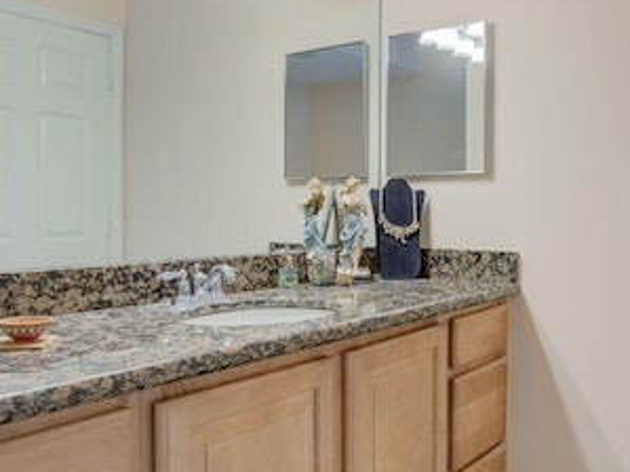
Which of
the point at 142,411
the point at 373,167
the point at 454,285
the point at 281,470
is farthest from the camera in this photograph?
the point at 373,167

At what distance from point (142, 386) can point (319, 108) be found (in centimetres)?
145

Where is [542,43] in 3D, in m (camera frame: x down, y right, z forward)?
(-0.63, 0.74, 1.95)

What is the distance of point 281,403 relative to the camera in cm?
132

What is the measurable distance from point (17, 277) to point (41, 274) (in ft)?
0.16

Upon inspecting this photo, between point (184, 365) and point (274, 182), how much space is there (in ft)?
3.84

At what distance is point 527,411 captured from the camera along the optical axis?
80.9 inches

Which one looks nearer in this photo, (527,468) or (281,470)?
(281,470)

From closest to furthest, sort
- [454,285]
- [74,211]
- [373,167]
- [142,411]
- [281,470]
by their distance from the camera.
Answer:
[142,411] < [281,470] < [74,211] < [454,285] < [373,167]

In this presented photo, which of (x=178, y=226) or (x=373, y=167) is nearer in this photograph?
(x=178, y=226)

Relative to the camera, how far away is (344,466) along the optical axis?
58.4 inches

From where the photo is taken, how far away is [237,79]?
209cm

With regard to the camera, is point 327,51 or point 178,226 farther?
point 327,51

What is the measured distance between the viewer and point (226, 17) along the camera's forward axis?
2038 millimetres

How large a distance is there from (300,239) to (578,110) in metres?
1.02

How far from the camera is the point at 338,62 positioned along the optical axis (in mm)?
2341

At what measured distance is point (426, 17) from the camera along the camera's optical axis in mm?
2261

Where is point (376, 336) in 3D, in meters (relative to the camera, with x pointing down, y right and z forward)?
(0.24, 0.15, 1.55)

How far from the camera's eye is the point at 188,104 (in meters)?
1.94

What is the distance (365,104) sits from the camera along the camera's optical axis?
7.92ft

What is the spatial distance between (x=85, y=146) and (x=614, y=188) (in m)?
1.46

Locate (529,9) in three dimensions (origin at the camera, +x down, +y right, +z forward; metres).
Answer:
(-0.75, 0.71, 1.98)

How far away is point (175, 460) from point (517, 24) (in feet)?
5.39
